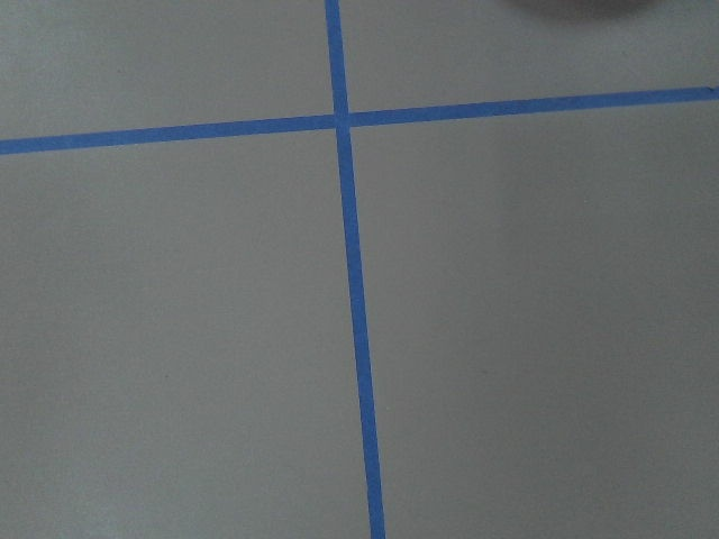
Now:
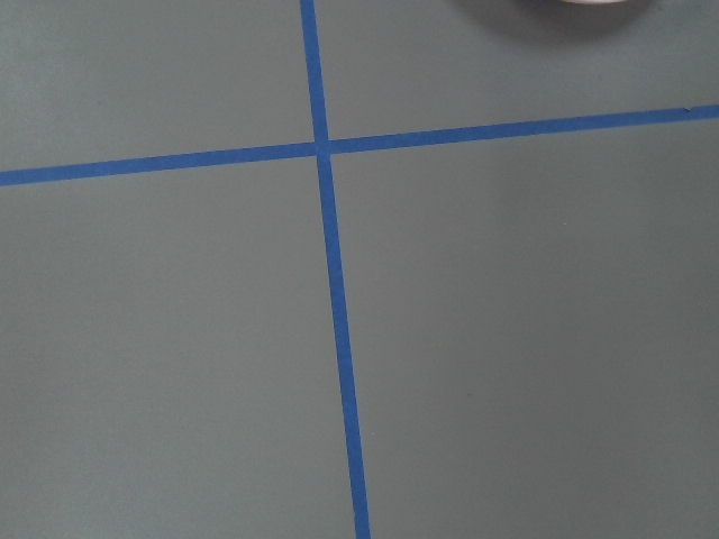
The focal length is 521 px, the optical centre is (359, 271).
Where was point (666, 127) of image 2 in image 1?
[690, 106]
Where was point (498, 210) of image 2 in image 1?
[518, 187]
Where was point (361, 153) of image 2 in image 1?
[380, 126]
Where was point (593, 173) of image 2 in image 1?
[615, 151]
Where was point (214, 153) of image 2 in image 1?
[232, 124]
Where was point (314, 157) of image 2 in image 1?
[333, 130]
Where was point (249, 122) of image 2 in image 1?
[269, 94]
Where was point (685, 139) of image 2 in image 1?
[709, 118]
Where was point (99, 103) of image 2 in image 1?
[118, 72]
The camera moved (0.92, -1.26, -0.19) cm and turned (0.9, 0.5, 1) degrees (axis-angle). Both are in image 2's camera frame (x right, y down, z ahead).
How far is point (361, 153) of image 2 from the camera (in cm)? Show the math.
In image 1: (380, 126)
Lens distortion: small
Corrected for the turn = (380, 126) rotated by (-0.9, -0.5, -1) degrees = (373, 135)
Shift in y = 135 − 153 = -18 px
Pixels from centre = 135 − 271 = -136 px
Depth = (focal length × move down − pixels from centre × move ahead) ÷ shift = (521 × (-1.26) − (-136) × (-0.19)) ÷ (-18) = (-656.46 − 25.84) ÷ (-18) = -682.3 ÷ (-18) = 37.9 cm
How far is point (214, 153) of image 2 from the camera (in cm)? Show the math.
In image 1: (232, 124)
Lens distortion: small
Corrected for the turn = (232, 124) rotated by (-0.9, -0.5, -1) degrees = (225, 135)
Shift in y = 135 − 153 = -18 px
Pixels from centre = 135 − 271 = -136 px
Depth = (focal length × move down − pixels from centre × move ahead) ÷ shift = (521 × (-1.26) − (-136) × (-0.19)) ÷ (-18) = (-656.46 − 25.84) ÷ (-18) = -682.3 ÷ (-18) = 37.9 cm
